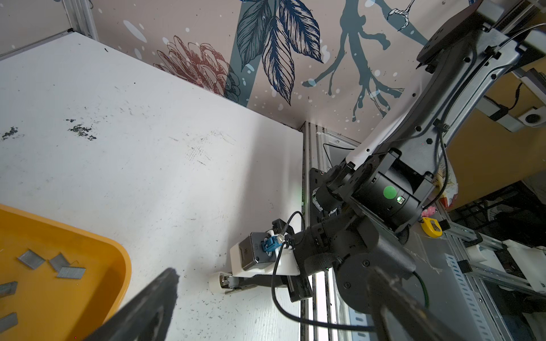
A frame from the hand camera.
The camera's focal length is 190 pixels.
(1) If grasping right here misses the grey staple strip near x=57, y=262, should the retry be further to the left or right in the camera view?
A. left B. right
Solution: A.
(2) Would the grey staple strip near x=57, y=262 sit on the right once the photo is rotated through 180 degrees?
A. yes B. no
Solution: A.
